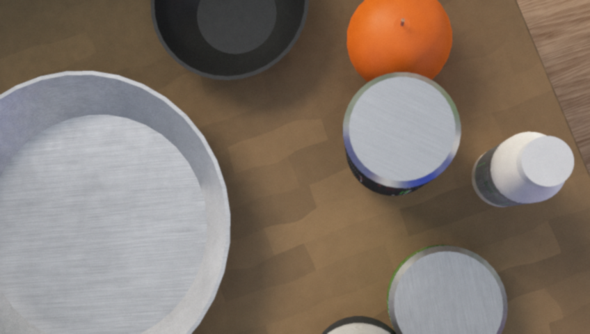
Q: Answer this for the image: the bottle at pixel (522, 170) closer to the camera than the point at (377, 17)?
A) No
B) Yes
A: B
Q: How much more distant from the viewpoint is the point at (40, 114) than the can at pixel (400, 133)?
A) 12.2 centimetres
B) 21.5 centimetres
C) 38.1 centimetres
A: A
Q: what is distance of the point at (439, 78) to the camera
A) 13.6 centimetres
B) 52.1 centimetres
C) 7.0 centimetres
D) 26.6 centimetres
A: B
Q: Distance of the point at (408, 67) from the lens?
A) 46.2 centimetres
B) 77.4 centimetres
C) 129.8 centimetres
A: A
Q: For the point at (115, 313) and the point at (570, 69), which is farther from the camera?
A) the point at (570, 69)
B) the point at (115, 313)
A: A
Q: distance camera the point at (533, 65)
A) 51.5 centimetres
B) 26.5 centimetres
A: A
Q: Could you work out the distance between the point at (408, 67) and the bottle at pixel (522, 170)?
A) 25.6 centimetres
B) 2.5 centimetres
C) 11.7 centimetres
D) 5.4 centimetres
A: C
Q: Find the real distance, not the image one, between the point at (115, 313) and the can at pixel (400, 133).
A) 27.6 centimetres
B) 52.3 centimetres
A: A
